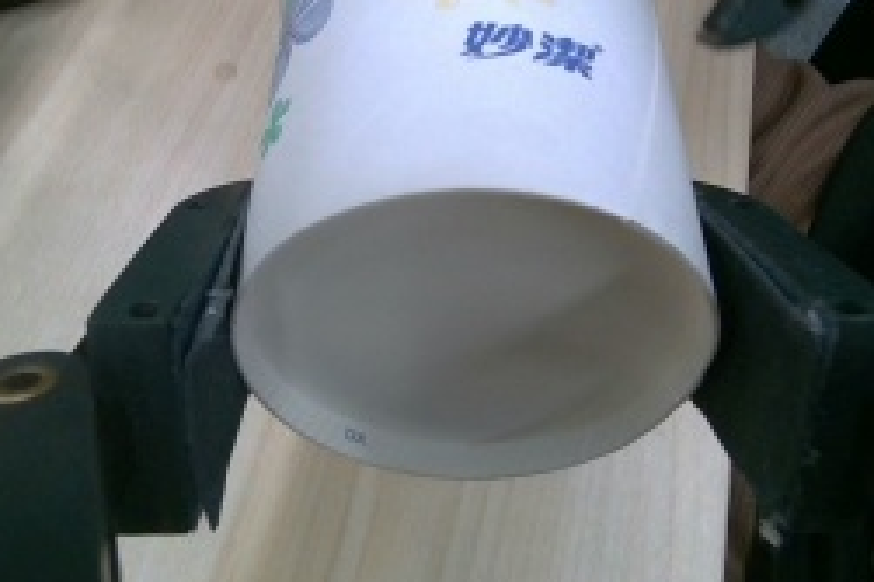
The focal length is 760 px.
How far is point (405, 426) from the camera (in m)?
0.083
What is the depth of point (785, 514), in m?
0.068
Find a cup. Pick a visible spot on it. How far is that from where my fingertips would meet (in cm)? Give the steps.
Where the fingertips would meet: pixel (455, 238), depth ≈ 11.4 cm
Cup: pixel (475, 332), depth ≈ 7.2 cm
Ahead = object depth − fingertip depth = 7.2 − 11.4 = -4.2 cm
Right of the fingertips ≈ -0.2 cm
Down from the fingertips ≈ 0.6 cm
Distance = √(ahead² + right² + down²) = √((-4.2)² + (-0.2)² + 0.6²) = 4.2 cm
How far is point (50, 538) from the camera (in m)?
0.049
